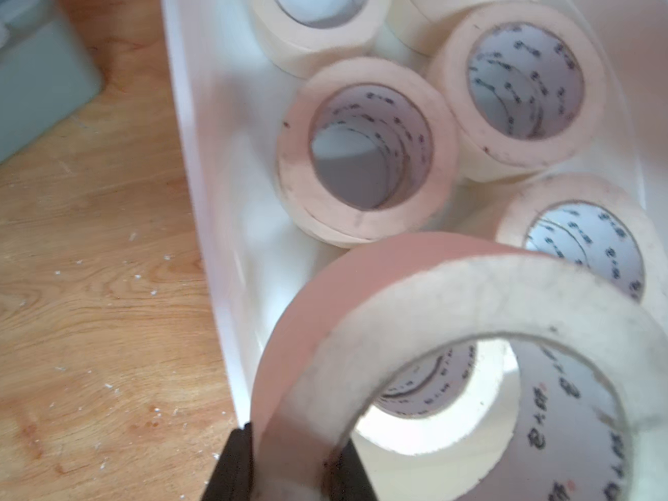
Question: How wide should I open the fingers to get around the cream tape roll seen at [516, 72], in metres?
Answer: It's about 0.108 metres across.

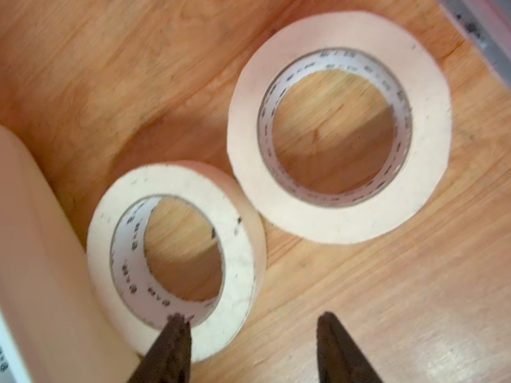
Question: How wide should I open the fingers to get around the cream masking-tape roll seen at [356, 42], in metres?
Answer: It's about 0.119 metres across.

